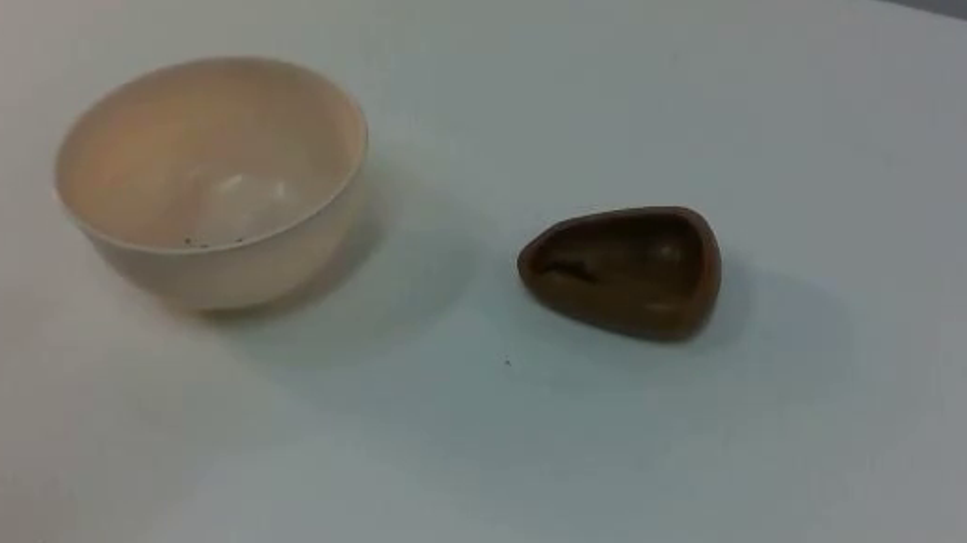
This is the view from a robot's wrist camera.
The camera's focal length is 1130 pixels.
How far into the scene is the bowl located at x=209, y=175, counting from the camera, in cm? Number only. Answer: 59.8
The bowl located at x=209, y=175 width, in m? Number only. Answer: 0.138
